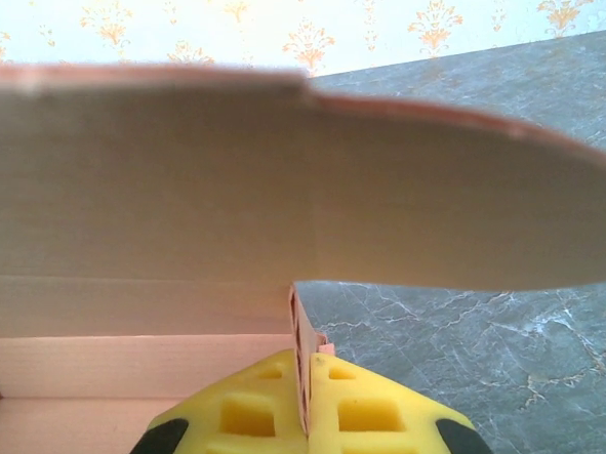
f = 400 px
Where along the depth axis is the overhanging lid seen at (286, 187), counting from the camera in mm? 50 mm
Which is farther out, the surface at (604, 303) or the surface at (327, 5)? the surface at (327, 5)
What depth does the camera see the surface at (555, 39) at in mm? 449 mm
Need the closer of the surface at (236, 31) and the surface at (500, 329) to the camera. the surface at (500, 329)
What's the camera depth reading for the surface at (483, 73) in mm? 407 mm
